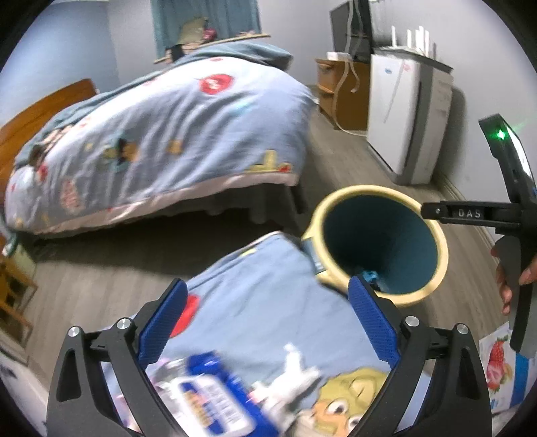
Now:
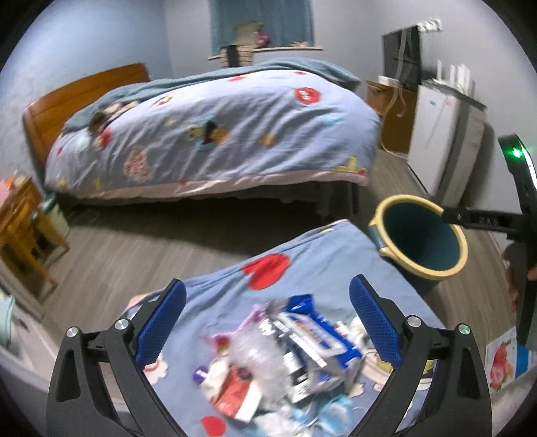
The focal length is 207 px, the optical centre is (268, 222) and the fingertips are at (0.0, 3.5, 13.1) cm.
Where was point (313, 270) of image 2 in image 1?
[227, 311]
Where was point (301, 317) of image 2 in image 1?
[202, 382]
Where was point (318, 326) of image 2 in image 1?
[223, 394]
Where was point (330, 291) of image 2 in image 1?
[248, 339]
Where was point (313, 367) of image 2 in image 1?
out of view
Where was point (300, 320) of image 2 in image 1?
[197, 389]
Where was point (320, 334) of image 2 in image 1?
[217, 410]
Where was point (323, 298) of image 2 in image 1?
[239, 348]
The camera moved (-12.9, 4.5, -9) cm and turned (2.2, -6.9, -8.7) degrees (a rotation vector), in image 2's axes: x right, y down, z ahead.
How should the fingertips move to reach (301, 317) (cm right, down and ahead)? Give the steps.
Match in image 1: (202, 382)
Lens distortion: too large to triangulate
Estimated depth ≈ 26.7 cm
Right of the camera ≈ 4.6 cm
Down from the camera ≈ 13.4 cm
Offset = (right, down, depth) - fingertips = (4.6, 13.4, 26.7) - (0.0, 3.5, 13.1) = (4.6, 9.9, 13.6) cm
Between the fingers? no
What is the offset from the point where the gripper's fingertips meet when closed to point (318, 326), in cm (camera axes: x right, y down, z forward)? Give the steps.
Match in image 1: (223, 394)
Lens distortion: too large to triangulate
Estimated depth ≈ 25.6 cm
Right of the camera ≈ 7.0 cm
Down from the camera ≈ 14.6 cm
Offset = (right, down, depth) - fingertips = (7.0, 14.6, 25.6) - (0.0, 3.5, 13.1) = (7.0, 11.1, 12.5) cm
Between the fingers? no
